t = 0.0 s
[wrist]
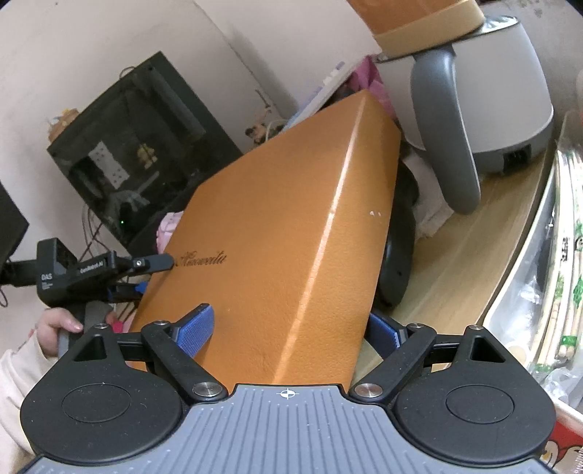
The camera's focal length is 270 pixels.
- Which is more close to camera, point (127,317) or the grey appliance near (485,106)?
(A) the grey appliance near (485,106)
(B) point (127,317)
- A
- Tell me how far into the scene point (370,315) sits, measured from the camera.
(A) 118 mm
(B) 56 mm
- A
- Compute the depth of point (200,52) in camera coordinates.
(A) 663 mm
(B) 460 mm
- A
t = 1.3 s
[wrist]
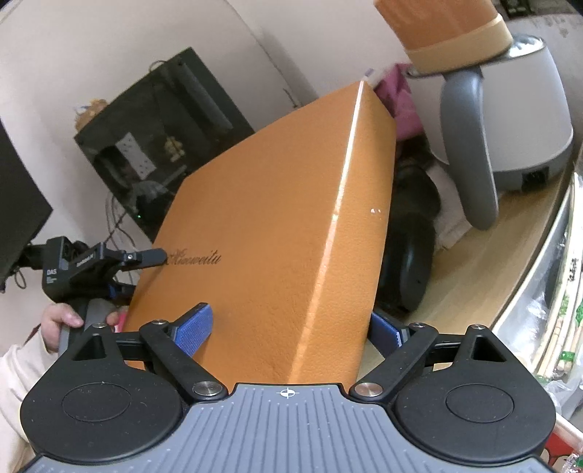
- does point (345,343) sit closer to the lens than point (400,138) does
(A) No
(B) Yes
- B
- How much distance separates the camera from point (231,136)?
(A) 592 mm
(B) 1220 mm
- A
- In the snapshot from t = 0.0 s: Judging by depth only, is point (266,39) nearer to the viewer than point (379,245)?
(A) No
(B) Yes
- A
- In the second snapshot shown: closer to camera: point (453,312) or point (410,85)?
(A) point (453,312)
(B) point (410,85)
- A
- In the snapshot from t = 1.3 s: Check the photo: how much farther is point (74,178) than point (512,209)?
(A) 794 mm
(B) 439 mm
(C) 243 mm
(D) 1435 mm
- B
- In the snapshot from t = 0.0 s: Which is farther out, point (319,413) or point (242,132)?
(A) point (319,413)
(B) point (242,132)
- B
